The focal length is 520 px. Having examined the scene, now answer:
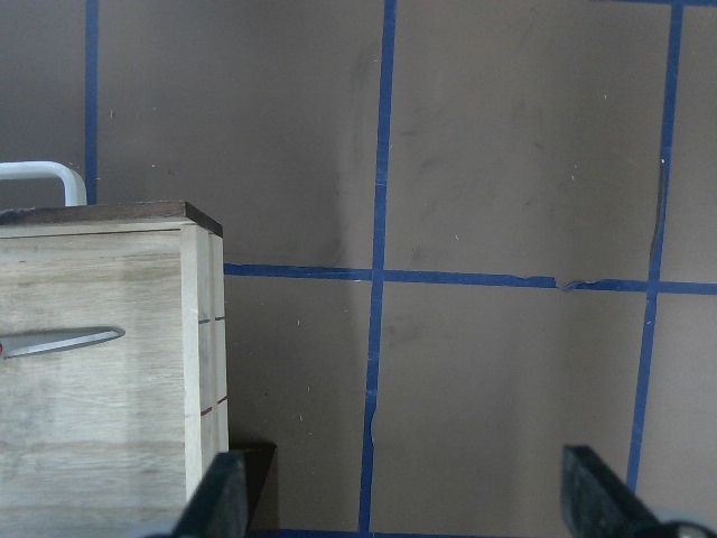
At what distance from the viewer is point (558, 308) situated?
17.69 inches

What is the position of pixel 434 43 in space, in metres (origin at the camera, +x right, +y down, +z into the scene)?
(0.060, -0.186, 0.425)

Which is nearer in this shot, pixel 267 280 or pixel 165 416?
pixel 165 416

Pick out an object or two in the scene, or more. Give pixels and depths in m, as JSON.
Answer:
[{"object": "brown table", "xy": [503, 168], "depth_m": 0.436}]

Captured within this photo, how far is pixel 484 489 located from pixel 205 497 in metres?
0.40

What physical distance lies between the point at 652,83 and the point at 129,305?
441mm

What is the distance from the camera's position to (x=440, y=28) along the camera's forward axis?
423 millimetres

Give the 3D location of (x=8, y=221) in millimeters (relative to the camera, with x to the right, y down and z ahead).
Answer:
(-189, -27, 278)

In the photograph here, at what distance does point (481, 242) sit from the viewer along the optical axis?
0.44 m

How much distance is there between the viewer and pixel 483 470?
46.3cm

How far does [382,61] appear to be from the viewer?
426 millimetres

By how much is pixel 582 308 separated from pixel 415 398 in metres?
0.16

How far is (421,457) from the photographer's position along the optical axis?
0.46 metres

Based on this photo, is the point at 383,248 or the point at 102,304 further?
the point at 383,248

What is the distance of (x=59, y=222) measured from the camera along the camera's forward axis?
0.914ft

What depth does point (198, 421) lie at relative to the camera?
0.29m

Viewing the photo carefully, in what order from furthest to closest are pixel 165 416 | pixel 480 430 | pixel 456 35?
pixel 480 430 > pixel 456 35 > pixel 165 416

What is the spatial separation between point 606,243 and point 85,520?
1.450 ft
